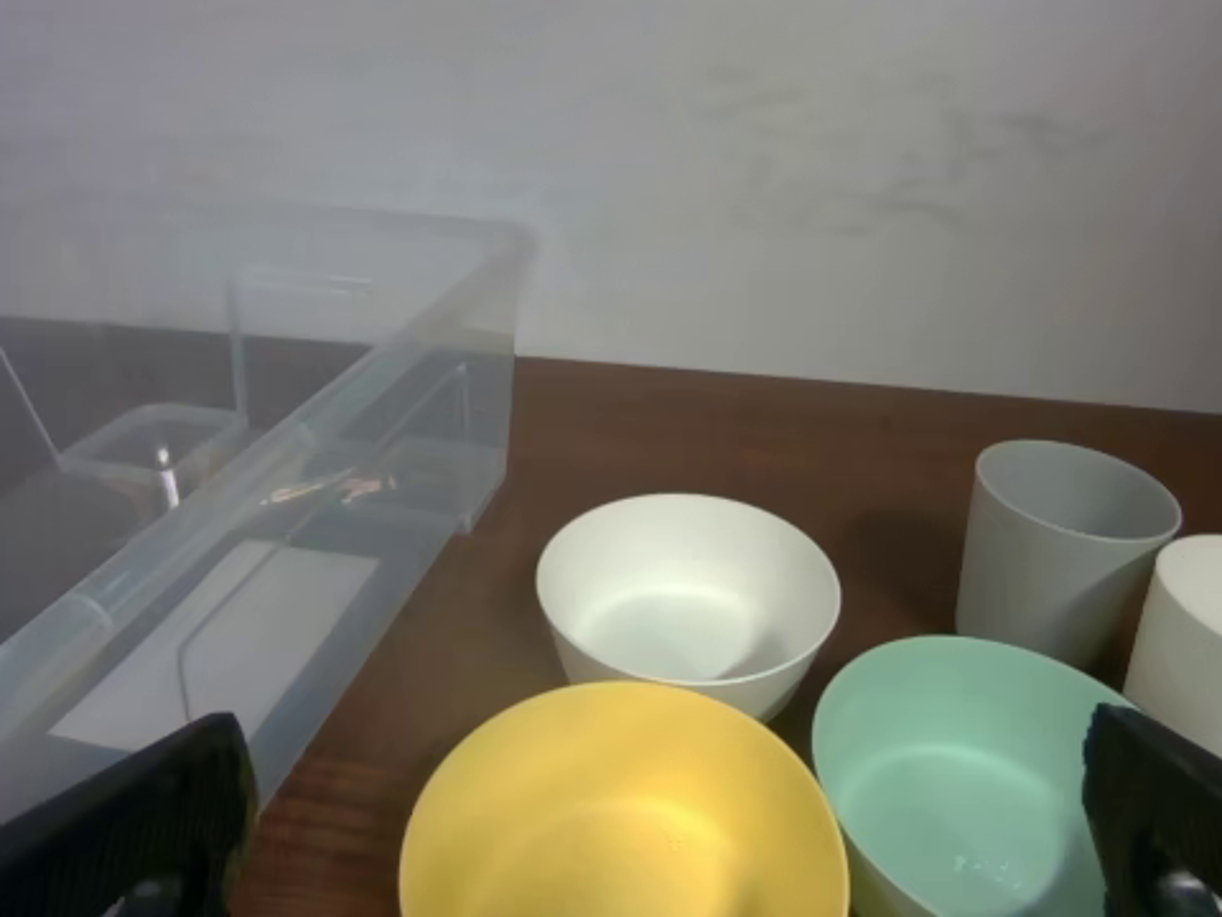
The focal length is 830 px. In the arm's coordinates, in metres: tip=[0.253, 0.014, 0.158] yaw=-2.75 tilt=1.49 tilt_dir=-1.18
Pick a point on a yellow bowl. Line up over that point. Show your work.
Yellow bowl: pixel (619, 803)
Where the gripper would land: below the picture
Error right in the picture: about -0.002 m
Error up in the picture: about 0.121 m
Picture right, in the arm's axes = (cos(yaw), sin(yaw)) = (cos(-2.75), sin(-2.75)) = (-0.924, -0.382)
Picture up, in the arm's axes = (-sin(yaw), cos(yaw)) = (0.382, -0.924)
Move = error right * picture right + error up * picture up = -0.002 * (-0.924, -0.382) + 0.121 * (0.382, -0.924) = (0.048, -0.111) m
Goal = tip + move = (0.253, 0.014) + (0.048, -0.111) = (0.301, -0.097) m
Length of the move = sqrt(0.048^2 + (-0.111)^2) = 0.121 m
Lined up before the move (within 0.02 m)? 0.121 >= 0.02, so no
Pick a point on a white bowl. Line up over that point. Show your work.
White bowl: pixel (688, 587)
Where the gripper would land: below the picture
Error right in the picture: about 0.025 m
Error up in the picture: about 0.238 m
Picture right, in the arm's axes = (cos(yaw), sin(yaw)) = (cos(-2.75), sin(-2.75)) = (-0.924, -0.382)
Picture up, in the arm's axes = (-sin(yaw), cos(yaw)) = (0.382, -0.924)
Move = error right * picture right + error up * picture up = 0.025 * (-0.924, -0.382) + 0.238 * (0.382, -0.924) = (0.068, -0.229) m
Goal = tip + move = (0.253, 0.014) + (0.068, -0.229) = (0.321, -0.215) m
Length of the move = sqrt(0.068^2 + (-0.229)^2) = 0.239 m
Lined up before the move (within 0.02 m)? 0.239 >= 0.02, so no
